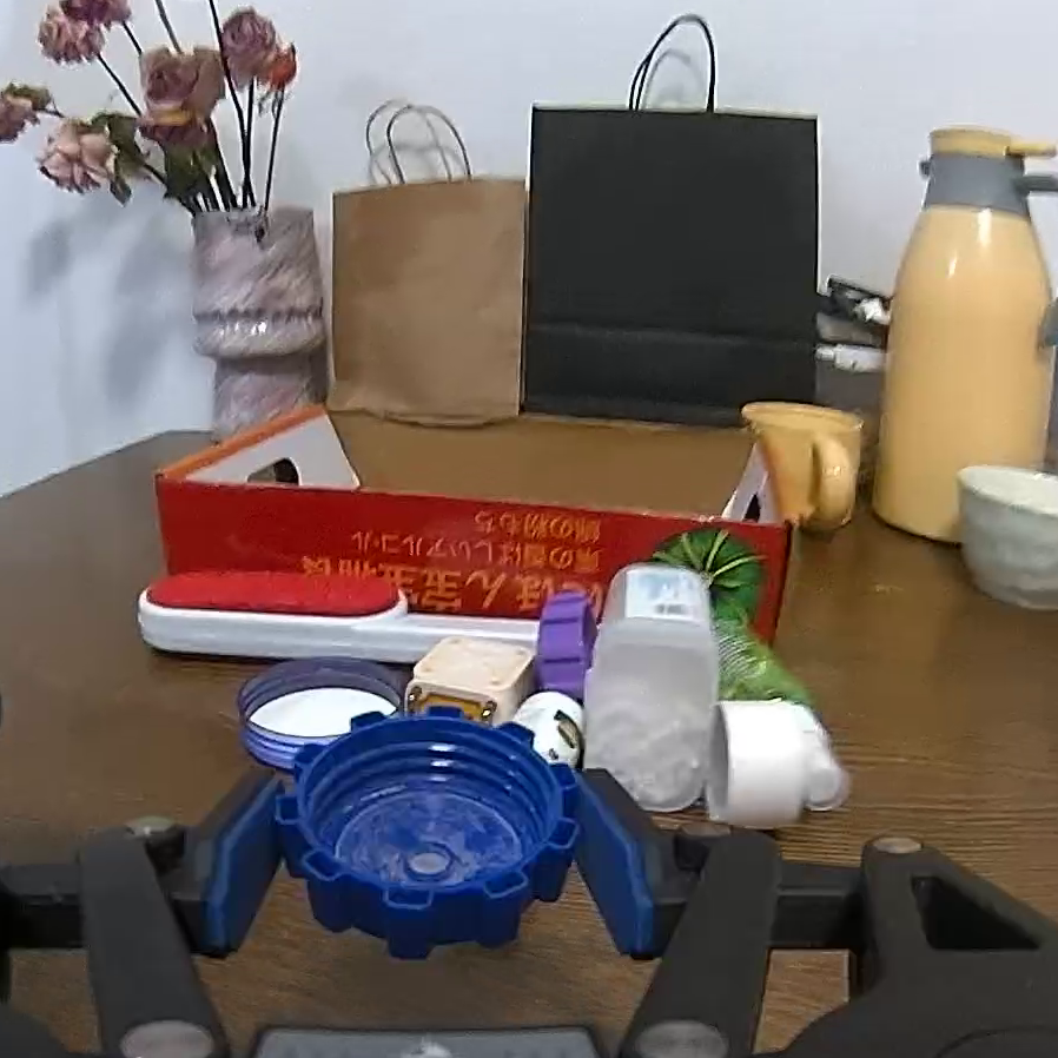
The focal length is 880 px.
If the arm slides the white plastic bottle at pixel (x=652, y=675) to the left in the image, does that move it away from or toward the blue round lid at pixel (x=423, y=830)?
toward
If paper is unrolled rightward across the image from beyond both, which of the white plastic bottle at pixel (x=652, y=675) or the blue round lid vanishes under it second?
the white plastic bottle
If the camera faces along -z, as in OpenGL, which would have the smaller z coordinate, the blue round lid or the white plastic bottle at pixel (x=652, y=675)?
the white plastic bottle
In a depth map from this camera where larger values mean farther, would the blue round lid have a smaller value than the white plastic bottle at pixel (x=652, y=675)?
yes
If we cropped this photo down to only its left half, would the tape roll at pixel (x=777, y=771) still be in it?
no
